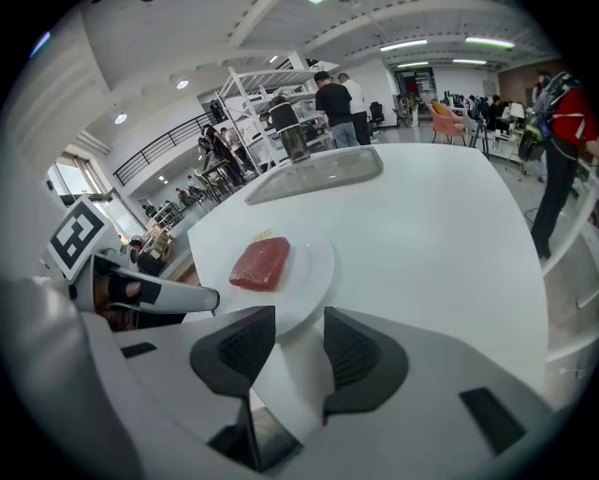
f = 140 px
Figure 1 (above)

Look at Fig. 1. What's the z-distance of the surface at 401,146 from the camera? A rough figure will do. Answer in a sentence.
The scene depth at the surface at 401,146 is 12 inches.
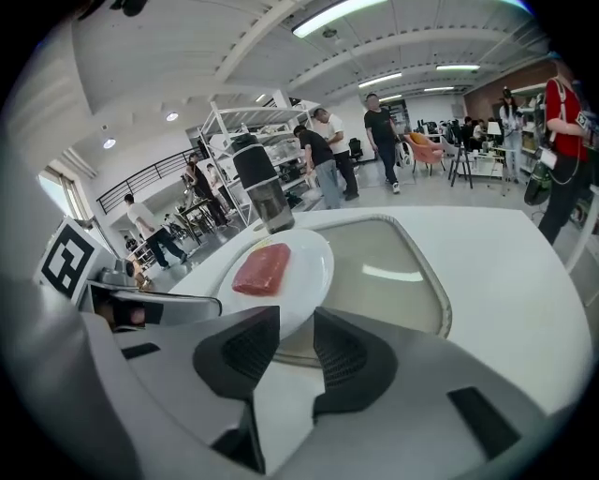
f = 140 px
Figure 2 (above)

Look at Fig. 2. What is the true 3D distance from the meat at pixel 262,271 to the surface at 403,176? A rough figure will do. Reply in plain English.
Straight-line distance, the meat at pixel 262,271 to the surface at 403,176: 146 inches.
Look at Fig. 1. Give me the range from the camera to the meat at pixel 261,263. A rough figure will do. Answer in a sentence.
From where the picture was taken, the meat at pixel 261,263 is about 6 inches away.
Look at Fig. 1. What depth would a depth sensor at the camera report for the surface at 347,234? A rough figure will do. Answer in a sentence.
The surface at 347,234 is at a depth of 6 inches.
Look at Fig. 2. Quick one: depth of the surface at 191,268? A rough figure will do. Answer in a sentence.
The z-distance from the camera to the surface at 191,268 is 72 inches.
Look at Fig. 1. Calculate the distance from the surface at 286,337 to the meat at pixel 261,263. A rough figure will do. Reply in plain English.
Straight-line distance, the surface at 286,337 to the meat at pixel 261,263: 3 inches.
